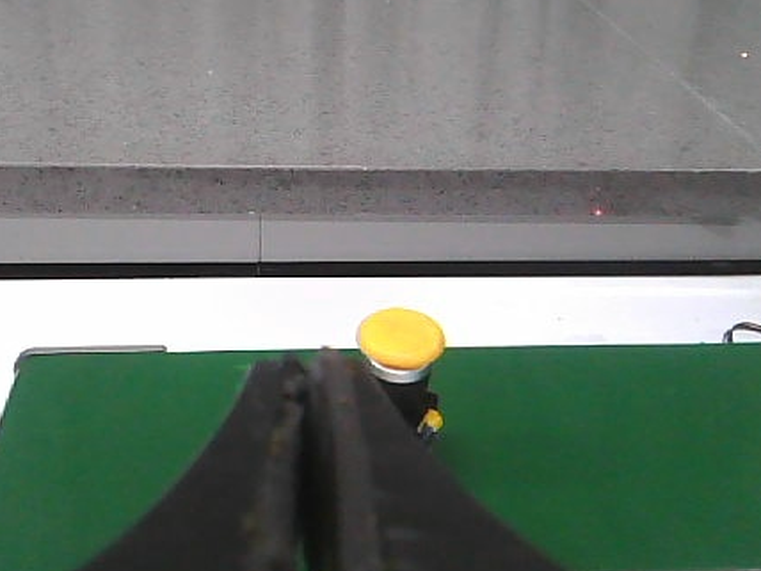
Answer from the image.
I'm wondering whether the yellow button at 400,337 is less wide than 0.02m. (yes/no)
No

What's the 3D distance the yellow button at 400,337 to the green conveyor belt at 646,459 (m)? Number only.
0.140

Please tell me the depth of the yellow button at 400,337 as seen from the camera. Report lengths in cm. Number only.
37.1

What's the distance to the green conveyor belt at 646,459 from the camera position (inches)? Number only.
16.2

